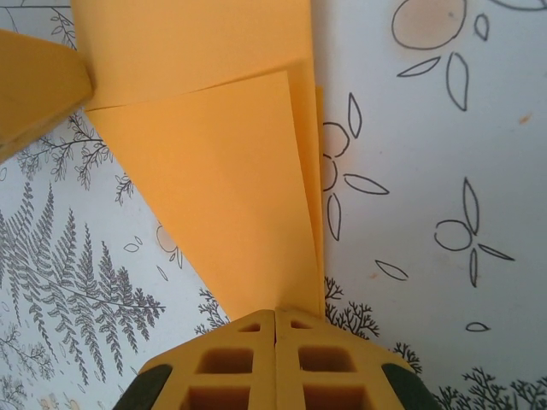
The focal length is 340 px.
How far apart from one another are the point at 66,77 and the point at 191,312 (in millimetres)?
89

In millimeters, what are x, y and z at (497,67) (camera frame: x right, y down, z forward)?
(39, -24, 58)

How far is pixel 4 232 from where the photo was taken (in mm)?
193

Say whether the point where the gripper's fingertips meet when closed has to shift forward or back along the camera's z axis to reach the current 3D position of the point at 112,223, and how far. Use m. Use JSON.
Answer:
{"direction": "forward", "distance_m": 0.038}

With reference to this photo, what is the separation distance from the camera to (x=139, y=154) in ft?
0.363

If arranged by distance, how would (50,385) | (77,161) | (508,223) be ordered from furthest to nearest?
1. (50,385)
2. (77,161)
3. (508,223)

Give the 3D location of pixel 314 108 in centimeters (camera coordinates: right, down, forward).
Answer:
(0.9, -2.2, 7.6)

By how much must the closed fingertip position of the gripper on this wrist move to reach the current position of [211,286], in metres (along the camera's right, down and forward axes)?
(-0.020, -0.008, 0.012)

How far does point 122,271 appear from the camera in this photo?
0.133 meters

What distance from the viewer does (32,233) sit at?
173 mm

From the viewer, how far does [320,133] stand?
0.078 m

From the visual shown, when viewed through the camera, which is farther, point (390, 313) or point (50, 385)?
point (50, 385)

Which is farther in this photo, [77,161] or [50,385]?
[50,385]

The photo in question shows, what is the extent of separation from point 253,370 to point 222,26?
0.079 m

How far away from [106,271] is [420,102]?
0.435ft

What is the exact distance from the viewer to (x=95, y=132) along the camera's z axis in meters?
0.127

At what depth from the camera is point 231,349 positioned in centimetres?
7.2

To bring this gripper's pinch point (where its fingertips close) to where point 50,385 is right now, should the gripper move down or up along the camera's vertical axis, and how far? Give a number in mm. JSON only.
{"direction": "down", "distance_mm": 73}

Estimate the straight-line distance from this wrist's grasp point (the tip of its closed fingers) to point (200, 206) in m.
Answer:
0.041

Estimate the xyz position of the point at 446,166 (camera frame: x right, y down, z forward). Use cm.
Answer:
(3.4, -0.7, 6.5)

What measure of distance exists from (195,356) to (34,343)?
0.621 ft

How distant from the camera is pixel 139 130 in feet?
0.353

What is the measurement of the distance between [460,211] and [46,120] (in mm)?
119

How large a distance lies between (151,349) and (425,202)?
4.60 inches

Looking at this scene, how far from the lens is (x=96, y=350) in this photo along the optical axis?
0.158 meters

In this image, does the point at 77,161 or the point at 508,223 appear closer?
the point at 508,223

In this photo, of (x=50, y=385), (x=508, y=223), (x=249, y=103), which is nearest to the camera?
(x=508, y=223)
